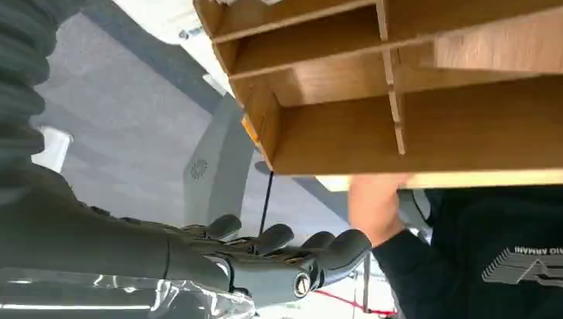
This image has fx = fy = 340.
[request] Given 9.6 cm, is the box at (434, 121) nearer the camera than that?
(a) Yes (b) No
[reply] b
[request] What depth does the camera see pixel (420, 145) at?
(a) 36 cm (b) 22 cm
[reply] b
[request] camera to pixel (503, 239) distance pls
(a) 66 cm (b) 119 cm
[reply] a
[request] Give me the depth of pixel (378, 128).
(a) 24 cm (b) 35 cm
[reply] a
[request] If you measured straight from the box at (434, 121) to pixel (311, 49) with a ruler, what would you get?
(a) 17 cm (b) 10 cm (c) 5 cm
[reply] b
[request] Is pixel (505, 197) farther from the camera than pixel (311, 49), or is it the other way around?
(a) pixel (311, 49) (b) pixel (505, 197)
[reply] b
